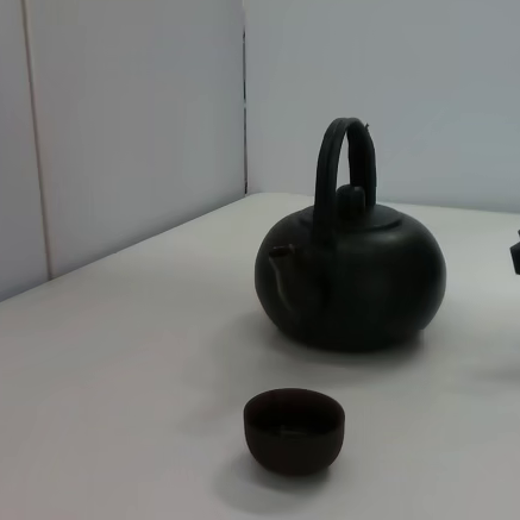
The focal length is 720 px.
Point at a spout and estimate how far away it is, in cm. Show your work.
Pixel: (298, 281)
Edge pixels: (277, 286), (318, 275)
Size in the image = √((318 − 277)² + (286 − 275)²) = 42 px
Real size ≈ 2.7 cm
Distance = focal length × real size / size in the image = 720 × 2.7 / 42 = 46.3 cm
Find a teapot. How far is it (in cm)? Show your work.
Pixel: (351, 270)
Edge pixels: (296, 212), (442, 296)
Size in the image = √((442 − 296)² + (296 − 212)²) = 168 px
Real size ≈ 11.5 cm
Distance = focal length × real size / size in the image = 720 × 11.5 / 168 = 49.3 cm
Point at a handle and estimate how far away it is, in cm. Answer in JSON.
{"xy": [362, 156], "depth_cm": 52.3}
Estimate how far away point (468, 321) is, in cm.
54.9
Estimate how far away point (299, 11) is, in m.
0.927
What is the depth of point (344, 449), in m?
0.387
